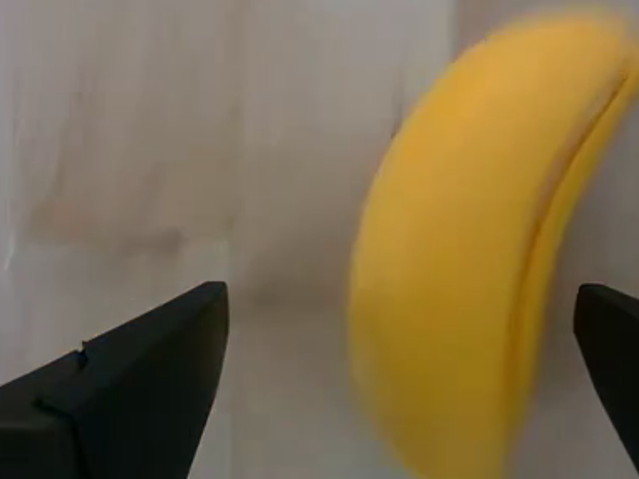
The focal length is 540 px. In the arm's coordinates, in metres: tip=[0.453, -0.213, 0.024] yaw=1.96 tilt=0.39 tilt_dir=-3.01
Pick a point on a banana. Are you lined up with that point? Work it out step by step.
Banana: pixel (487, 240)
Spot straight below the gripper: (405, 305)
Gap right in the picture ≈ 0.015 m
Gap up in the picture ≈ 0.013 m
Picture right, in the arm's axes = (cos(yaw), sin(yaw)) = (cos(1.96), sin(1.96)) = (-0.379, 0.925)
Picture up, in the arm's axes = (-sin(yaw), cos(yaw)) = (-0.925, -0.379)
Move = gap right × picture right + gap up × picture up = 0.015 × (-0.379, 0.925) + 0.013 × (-0.925, -0.379) = (-0.018, 0.009) m
Target = tip + move = (0.453, -0.213) + (-0.018, 0.009) = (0.435, -0.204) m
Distance to move = √((-0.018)² + 0.009²) = 0.02012 m
Lined up (within 0.02 m)? 0.02012 ≥ 0.02, so no
